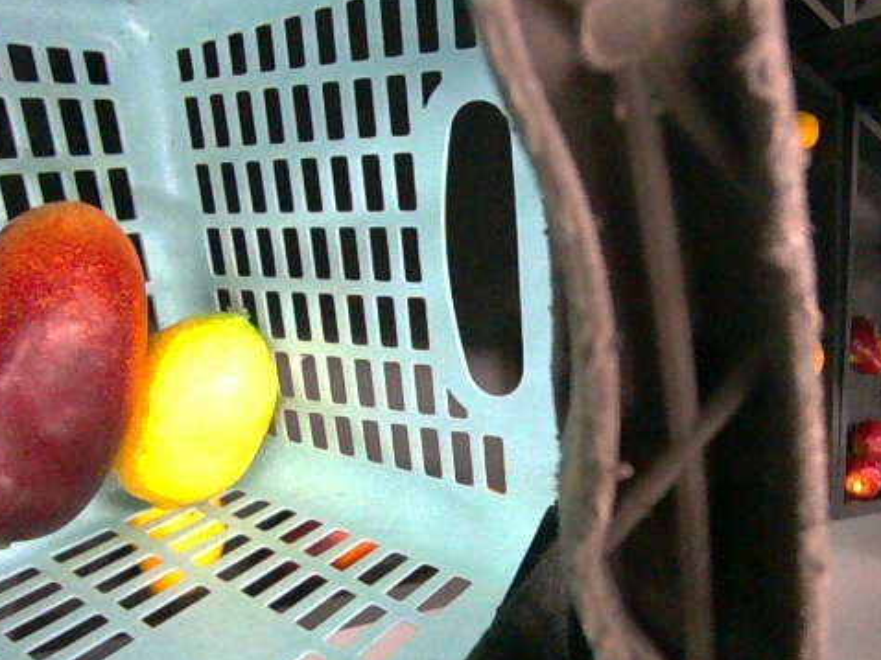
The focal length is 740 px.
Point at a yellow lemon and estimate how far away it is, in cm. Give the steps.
Pixel: (203, 402)
Opposite edges: (177, 503), (231, 313)
Apparent size = √((231 - 177)² + (503 - 313)²) = 198 px
True size ≈ 8.0 cm
Depth = focal length · true size / apparent size = 740 · 8.0 / 198 = 29.9 cm
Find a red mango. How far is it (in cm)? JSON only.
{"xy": [35, 367], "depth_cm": 21.8}
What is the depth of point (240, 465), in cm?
30.9
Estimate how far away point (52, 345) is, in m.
0.221
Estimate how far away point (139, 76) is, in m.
0.294
